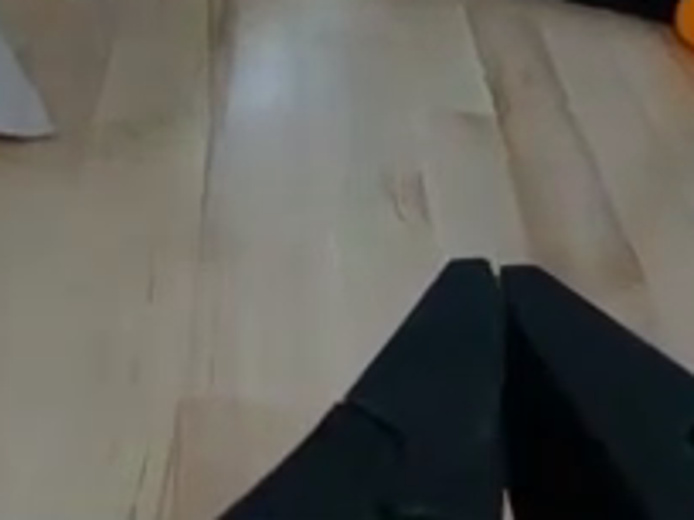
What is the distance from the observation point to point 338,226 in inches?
17.14

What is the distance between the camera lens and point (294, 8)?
579 mm

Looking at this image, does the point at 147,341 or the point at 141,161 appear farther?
the point at 141,161

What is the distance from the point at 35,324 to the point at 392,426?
0.974 ft

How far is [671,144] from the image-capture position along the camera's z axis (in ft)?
1.843

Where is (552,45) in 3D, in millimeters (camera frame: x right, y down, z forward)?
(119, -124, 623)

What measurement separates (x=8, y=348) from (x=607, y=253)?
0.818ft

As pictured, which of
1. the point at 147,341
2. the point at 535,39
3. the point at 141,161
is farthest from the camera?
the point at 535,39

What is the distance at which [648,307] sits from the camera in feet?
1.457

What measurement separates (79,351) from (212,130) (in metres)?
0.146

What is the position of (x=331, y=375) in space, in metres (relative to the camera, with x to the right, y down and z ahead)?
(-0.004, 0.037, 0.368)

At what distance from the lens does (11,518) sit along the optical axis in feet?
0.970

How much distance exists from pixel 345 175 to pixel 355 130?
0.123 feet

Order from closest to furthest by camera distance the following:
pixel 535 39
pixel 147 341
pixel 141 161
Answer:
1. pixel 147 341
2. pixel 141 161
3. pixel 535 39

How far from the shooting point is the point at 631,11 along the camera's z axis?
69.4 centimetres

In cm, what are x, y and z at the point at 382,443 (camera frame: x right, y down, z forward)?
(0.2, 1.1, 7.1)

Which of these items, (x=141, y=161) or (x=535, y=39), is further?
(x=535, y=39)

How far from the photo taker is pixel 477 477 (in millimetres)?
67

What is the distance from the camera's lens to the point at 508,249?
0.452 meters

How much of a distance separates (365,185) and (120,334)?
142mm

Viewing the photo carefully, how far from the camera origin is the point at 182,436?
0.332 m

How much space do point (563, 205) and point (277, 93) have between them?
13.9 cm
